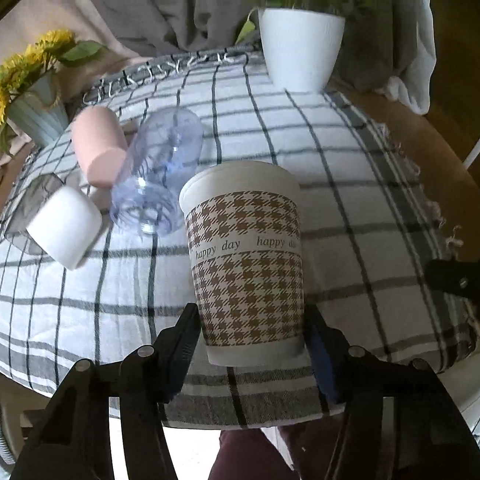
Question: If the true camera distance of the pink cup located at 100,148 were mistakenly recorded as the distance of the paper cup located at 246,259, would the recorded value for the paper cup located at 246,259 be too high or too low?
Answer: too high

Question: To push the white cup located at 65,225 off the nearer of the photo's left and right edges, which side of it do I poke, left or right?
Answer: right

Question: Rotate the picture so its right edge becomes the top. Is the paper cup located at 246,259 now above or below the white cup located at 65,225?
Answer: above

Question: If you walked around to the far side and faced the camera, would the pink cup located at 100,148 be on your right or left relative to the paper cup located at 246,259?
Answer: right

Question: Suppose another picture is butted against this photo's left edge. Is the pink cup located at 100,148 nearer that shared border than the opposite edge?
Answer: yes

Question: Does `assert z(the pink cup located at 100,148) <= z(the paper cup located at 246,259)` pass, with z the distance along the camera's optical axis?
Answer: no

